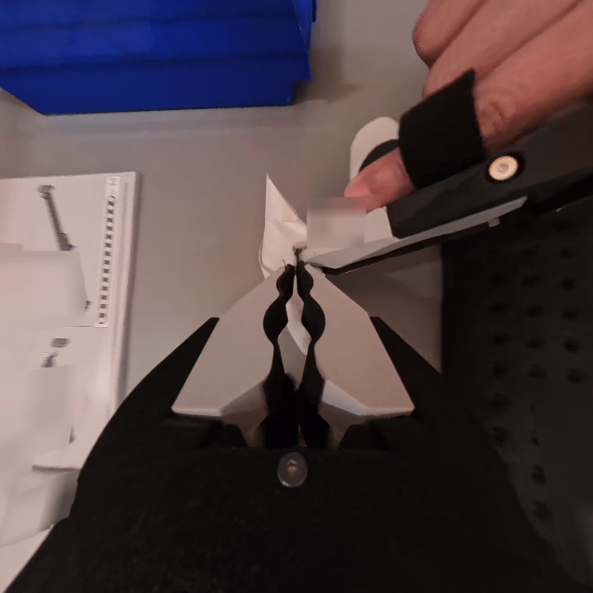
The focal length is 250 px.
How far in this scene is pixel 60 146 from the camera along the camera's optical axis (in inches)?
9.93

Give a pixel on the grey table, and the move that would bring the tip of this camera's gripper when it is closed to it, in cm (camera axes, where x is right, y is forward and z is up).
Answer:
(199, 154), offset (-9.3, 8.5, 12.1)

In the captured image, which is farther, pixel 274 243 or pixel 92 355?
pixel 92 355

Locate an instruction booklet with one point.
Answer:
(64, 256)

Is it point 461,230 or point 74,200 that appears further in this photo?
point 74,200

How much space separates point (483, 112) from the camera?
0.08 m

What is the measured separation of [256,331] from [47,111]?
0.35 metres

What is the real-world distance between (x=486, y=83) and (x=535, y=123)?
0.063ft

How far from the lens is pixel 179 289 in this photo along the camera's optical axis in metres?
0.22

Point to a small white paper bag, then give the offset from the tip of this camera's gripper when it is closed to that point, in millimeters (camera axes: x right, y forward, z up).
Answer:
(276, 221), offset (-12, 4, 33)

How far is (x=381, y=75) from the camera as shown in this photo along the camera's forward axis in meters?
0.23

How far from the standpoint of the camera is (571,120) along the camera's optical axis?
6.1 cm

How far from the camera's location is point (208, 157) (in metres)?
0.24

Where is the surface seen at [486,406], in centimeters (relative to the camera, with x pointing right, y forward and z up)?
(12.9, 17.0, -7.5)

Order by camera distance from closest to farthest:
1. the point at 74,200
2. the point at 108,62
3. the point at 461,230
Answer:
the point at 461,230 → the point at 108,62 → the point at 74,200

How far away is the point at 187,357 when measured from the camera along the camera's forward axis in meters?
0.08

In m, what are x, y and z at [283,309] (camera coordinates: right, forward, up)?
(-0.006, 0.112, -0.006)

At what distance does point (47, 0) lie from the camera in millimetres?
156

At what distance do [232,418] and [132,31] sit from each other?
26.1 centimetres

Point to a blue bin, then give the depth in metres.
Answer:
[154,54], 0.190 metres

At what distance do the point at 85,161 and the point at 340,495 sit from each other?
13.50 inches
